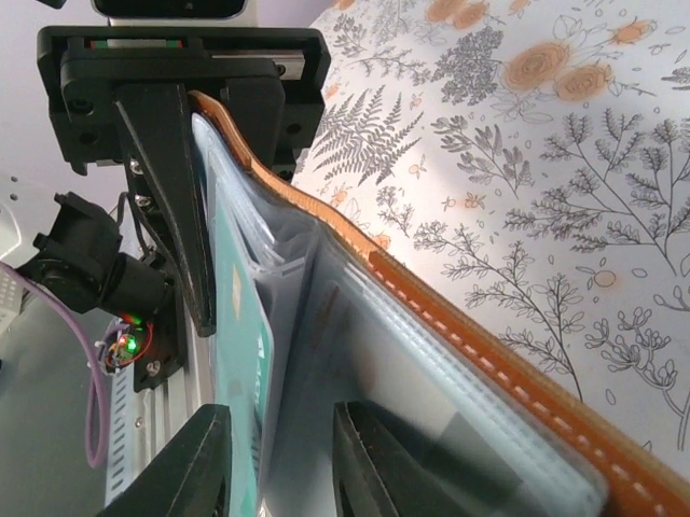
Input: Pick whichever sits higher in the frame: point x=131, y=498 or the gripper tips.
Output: In the frame, the gripper tips appear higher than point x=131, y=498.
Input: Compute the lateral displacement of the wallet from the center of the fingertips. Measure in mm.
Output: Looks like 10 mm right.
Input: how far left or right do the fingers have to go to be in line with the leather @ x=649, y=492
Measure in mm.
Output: About 40 mm right.
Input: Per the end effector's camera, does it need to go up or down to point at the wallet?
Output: Up in the wrist-cam view.
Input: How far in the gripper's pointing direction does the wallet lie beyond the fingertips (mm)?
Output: Approximately 7 mm.
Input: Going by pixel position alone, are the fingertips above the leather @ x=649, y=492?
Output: Yes.
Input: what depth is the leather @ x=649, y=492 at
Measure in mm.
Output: Close to 51 mm.
